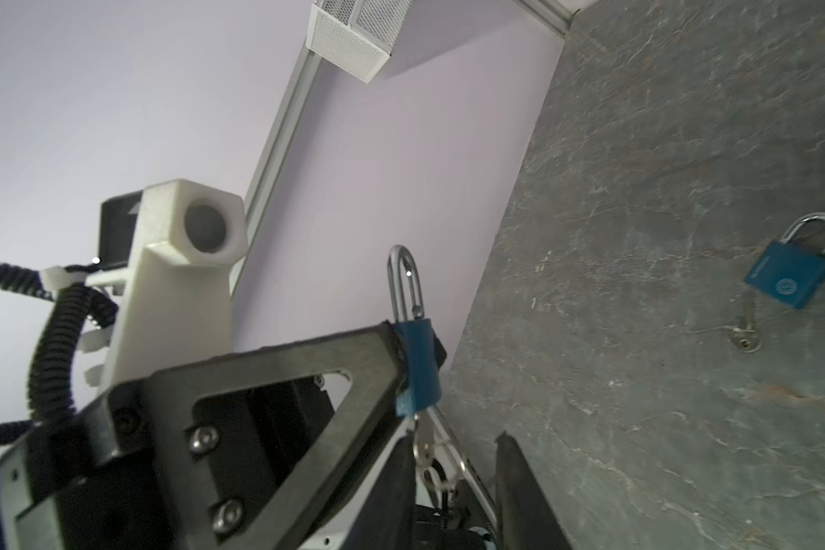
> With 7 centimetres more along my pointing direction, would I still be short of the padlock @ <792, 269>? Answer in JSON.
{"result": true}
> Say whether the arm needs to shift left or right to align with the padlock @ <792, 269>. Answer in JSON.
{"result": "right"}
